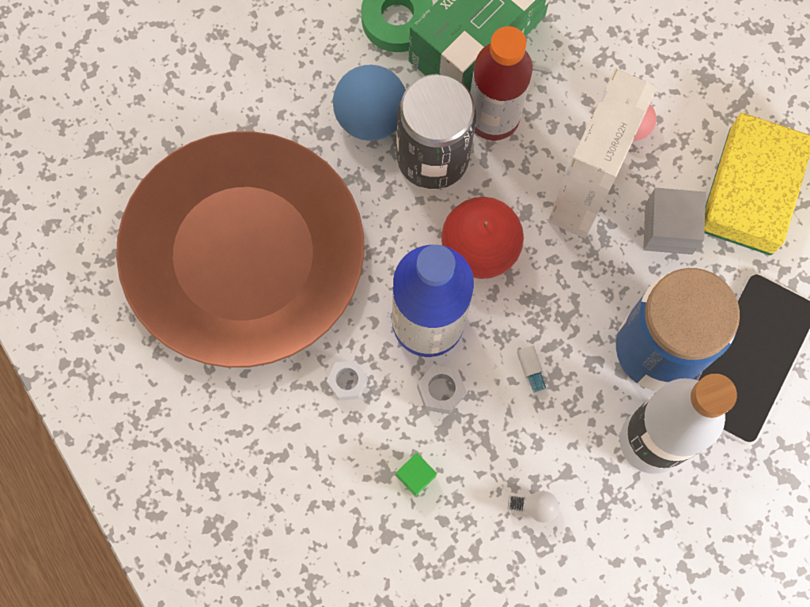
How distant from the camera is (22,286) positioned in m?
1.188

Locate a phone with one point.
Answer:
[761,353]

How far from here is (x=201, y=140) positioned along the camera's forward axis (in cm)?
120.1

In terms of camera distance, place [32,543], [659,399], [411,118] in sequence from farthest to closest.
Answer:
1. [32,543]
2. [411,118]
3. [659,399]

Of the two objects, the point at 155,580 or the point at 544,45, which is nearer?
the point at 155,580

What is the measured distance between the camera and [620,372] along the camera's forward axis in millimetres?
1175

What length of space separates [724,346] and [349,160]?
40.0 centimetres

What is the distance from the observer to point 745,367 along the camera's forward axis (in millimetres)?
1169

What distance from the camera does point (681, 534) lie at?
3.736 ft

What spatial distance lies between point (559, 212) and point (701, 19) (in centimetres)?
26.5

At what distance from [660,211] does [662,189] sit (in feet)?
0.071

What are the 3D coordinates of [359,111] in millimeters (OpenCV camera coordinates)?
(-41, -175, 1169)

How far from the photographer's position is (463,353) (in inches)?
46.35

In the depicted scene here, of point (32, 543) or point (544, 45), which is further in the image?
point (32, 543)

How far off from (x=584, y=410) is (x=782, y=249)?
0.246 m

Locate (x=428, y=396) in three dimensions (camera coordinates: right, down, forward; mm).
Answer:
(21, 83, 1146)

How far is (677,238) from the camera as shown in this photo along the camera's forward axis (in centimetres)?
116.1

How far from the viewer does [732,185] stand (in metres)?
1.182

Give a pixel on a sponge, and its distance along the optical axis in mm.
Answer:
(757,184), 1182 mm
